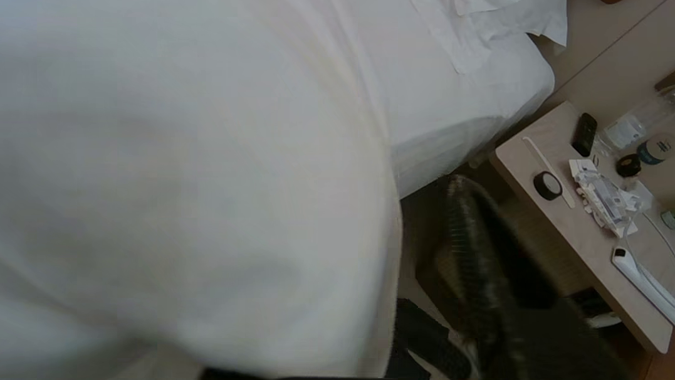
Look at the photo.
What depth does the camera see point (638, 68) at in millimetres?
895
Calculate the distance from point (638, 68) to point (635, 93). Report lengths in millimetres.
58
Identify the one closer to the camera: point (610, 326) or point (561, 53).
point (610, 326)
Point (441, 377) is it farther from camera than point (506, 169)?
yes
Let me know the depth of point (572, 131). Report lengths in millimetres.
938
